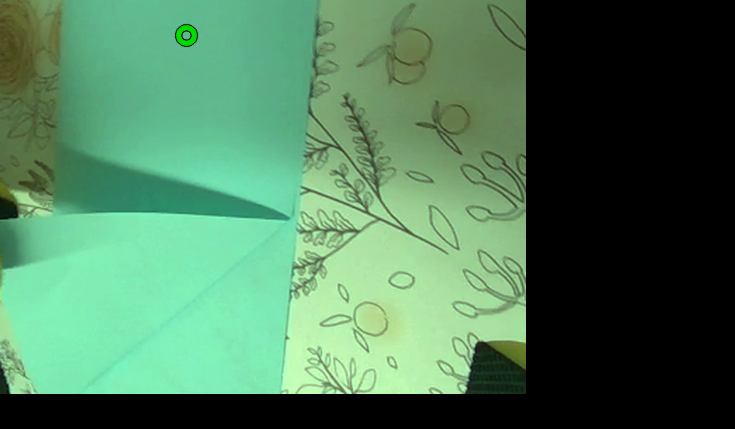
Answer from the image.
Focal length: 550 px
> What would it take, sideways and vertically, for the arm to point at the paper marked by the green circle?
left by 1.5 cm, then up by 3.5 cm
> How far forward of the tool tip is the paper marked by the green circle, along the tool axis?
~10.2 cm
